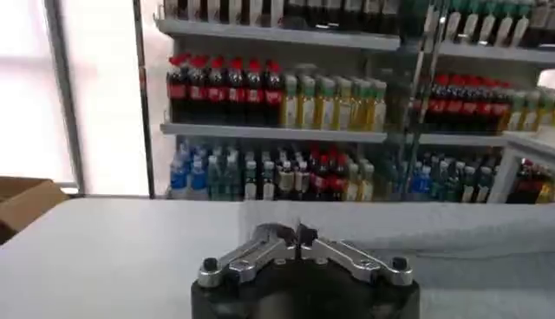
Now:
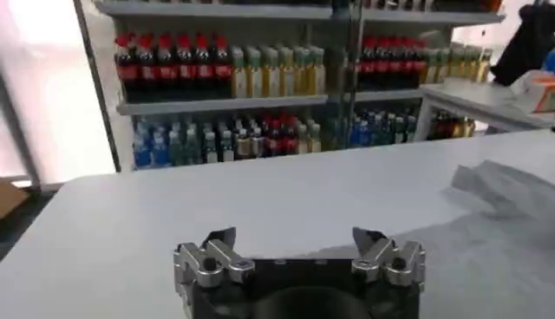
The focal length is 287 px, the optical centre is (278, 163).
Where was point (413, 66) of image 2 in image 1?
[492, 109]
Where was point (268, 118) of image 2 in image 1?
[316, 152]
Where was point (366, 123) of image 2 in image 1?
[428, 170]
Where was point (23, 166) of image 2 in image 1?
[74, 174]
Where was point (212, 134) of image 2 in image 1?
[254, 164]
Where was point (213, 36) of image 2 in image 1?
[268, 62]
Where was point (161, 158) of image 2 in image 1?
[198, 183]
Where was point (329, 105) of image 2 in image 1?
[388, 145]
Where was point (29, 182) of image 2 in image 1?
[76, 190]
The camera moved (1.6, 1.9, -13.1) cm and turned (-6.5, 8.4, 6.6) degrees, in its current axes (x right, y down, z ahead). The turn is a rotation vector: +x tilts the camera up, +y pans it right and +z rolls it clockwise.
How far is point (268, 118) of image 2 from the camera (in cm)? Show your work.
Match in image 1: (316, 152)
Lens distortion: small
Corrected for the turn = (316, 152) rotated by (6.5, -8.4, -6.6) degrees = (271, 117)
Shift in x = 271 - 268 = 3 px, too small to triangulate
Depth by eye: about 136.9 cm
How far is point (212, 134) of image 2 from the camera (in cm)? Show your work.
Match in image 1: (254, 164)
Lens distortion: small
Corrected for the turn = (254, 164) rotated by (6.5, -8.4, -6.6) degrees = (209, 136)
Shift in x = 209 - 212 = -3 px, too small to triangulate
Depth by eye: about 126.8 cm
